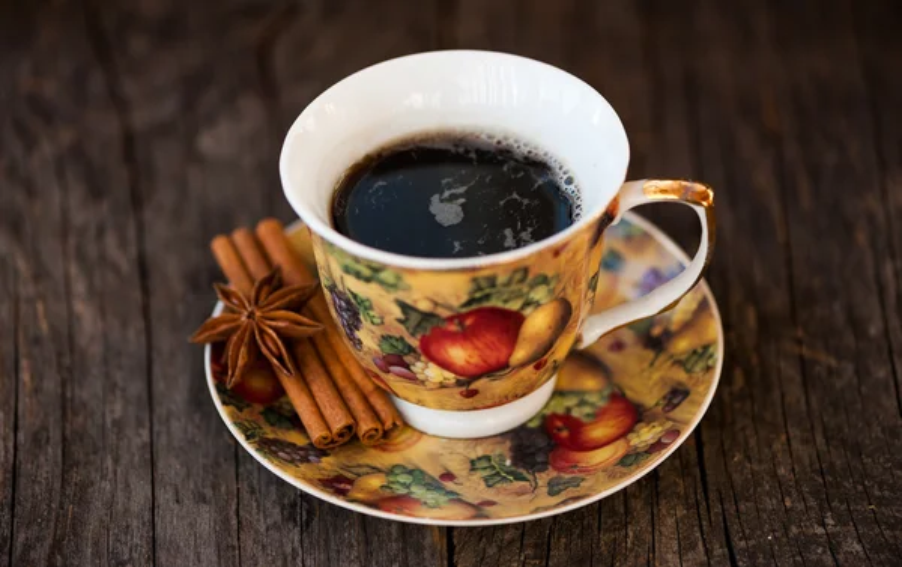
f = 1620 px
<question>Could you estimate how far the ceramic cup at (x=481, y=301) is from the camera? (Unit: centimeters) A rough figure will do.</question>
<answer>~40 centimeters</answer>
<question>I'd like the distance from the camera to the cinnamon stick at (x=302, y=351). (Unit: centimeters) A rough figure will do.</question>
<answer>~46 centimeters</answer>
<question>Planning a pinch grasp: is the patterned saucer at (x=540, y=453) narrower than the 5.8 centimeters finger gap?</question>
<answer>No</answer>
